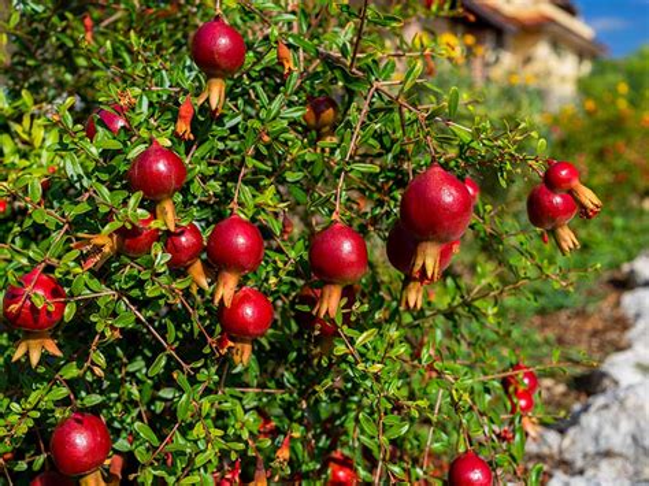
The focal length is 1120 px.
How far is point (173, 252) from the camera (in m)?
0.791
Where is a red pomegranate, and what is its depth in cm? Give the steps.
Pixel: (434, 216)
Edges: (426, 275), (441, 167)
Span in the image = √((441 − 426)² + (275 − 167)²) = 109 px
Physical span ≈ 6.9 cm
Depth = focal length × physical span / span in the image = 1120 × 6.9 / 109 = 70.9 cm
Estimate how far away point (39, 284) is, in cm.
78.9
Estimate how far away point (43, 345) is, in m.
0.802
